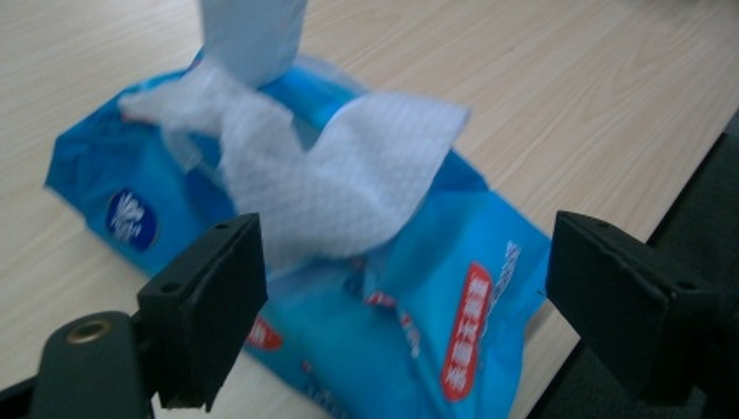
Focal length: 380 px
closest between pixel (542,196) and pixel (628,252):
pixel (628,252)
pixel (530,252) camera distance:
16.1 cm
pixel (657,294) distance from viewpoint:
6.2 cm
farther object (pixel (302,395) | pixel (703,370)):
pixel (302,395)
